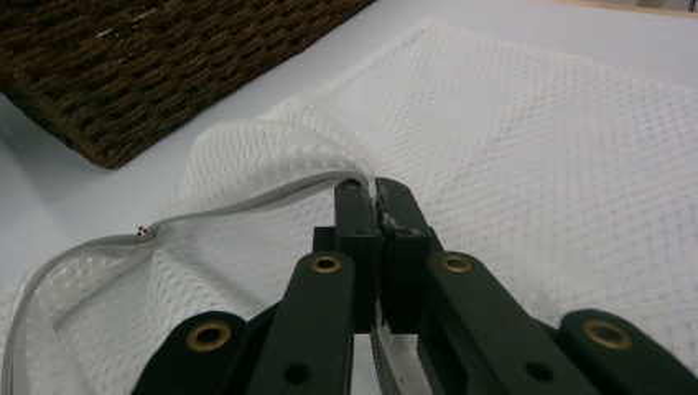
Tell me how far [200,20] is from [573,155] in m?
0.26

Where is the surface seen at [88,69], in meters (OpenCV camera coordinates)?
(-0.157, -0.078, 0.215)

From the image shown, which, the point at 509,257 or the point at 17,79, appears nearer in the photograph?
the point at 509,257

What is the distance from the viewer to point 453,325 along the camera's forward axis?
0.06 meters

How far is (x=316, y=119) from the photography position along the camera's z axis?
0.26m

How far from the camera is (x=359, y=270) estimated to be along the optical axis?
83 mm

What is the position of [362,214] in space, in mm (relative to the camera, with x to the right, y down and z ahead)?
(4, 4, 92)

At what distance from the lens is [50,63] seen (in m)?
0.20

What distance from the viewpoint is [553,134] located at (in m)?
0.21

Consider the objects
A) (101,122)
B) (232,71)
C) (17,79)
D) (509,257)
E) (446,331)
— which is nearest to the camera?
(446,331)

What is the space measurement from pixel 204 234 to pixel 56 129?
0.15 meters

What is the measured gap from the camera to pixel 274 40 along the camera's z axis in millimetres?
299

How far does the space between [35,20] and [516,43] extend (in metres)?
0.32

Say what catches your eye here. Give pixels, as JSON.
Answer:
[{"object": "mesh laundry bag", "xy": [527, 140]}]

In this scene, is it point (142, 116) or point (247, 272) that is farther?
point (142, 116)

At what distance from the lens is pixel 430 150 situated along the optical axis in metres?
0.22

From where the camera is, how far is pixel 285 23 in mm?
301

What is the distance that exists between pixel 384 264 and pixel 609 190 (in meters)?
0.15
